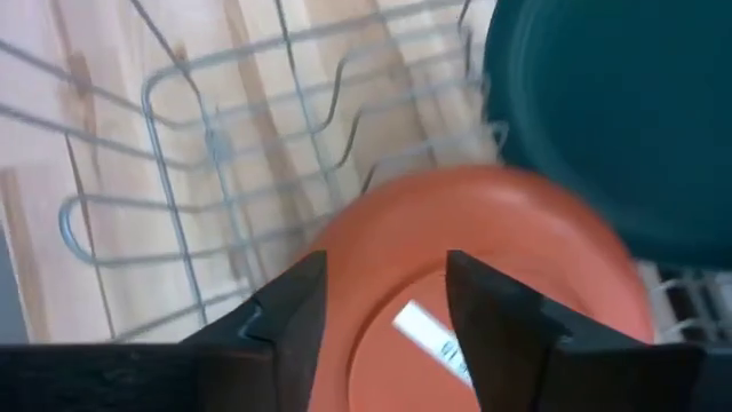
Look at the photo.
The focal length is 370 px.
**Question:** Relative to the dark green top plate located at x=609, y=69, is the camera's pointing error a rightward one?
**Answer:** no

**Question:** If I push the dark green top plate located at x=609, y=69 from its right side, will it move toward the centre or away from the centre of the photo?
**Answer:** toward the centre

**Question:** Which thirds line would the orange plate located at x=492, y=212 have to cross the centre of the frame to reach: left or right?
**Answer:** left

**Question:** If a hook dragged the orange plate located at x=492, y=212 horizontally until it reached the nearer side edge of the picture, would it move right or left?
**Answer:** right

